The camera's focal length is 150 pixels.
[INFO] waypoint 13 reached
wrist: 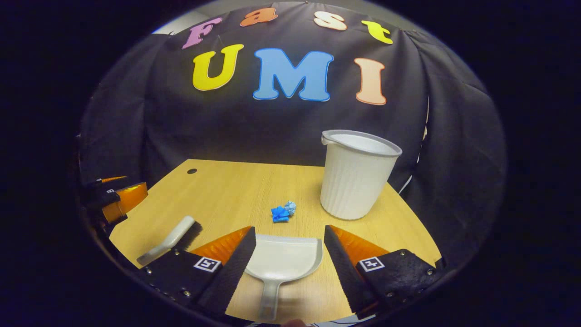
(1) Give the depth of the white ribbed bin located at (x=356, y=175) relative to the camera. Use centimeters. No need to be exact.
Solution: It's about 28 cm away.
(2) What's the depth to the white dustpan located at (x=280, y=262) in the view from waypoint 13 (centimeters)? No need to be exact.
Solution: Maybe 24 cm.
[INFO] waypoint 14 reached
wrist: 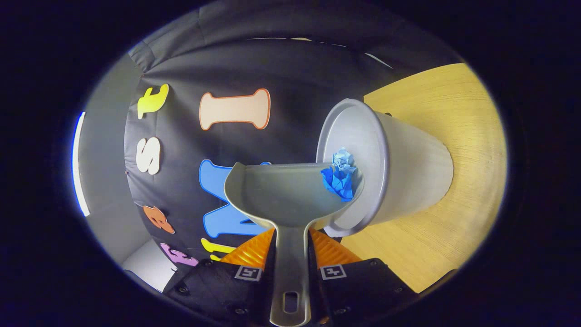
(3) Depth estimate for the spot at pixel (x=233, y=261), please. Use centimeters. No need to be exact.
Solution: The camera is 8 cm from the spot at pixel (x=233, y=261).
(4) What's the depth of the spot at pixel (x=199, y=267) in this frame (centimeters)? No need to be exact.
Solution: Estimated at 6 cm.
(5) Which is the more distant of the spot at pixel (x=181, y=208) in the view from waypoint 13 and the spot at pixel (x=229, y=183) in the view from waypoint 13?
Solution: That's the spot at pixel (x=229, y=183) in the view from waypoint 13.
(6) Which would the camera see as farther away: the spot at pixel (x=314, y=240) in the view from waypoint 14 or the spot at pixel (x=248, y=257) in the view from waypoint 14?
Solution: Farther: the spot at pixel (x=314, y=240) in the view from waypoint 14
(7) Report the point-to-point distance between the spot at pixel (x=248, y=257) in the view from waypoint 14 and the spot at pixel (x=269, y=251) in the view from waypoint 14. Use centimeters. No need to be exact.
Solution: Around 2 cm, point to point.
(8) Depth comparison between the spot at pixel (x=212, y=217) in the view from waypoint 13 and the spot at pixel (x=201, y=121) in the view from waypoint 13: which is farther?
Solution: The spot at pixel (x=201, y=121) in the view from waypoint 13 is more distant.
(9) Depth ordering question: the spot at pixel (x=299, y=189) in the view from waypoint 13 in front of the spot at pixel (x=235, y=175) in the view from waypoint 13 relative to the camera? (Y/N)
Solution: Y
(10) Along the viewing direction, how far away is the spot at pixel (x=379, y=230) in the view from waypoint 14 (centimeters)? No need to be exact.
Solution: 40 cm, roughly.
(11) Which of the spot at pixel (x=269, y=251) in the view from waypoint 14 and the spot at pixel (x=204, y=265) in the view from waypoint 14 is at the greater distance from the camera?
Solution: I think the spot at pixel (x=269, y=251) in the view from waypoint 14.
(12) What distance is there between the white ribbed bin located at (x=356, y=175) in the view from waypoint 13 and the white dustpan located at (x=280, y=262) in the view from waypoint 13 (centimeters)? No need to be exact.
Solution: Somewhere around 24 cm.
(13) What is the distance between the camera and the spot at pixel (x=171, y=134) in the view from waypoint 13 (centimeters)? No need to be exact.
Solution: 62 cm from the camera.
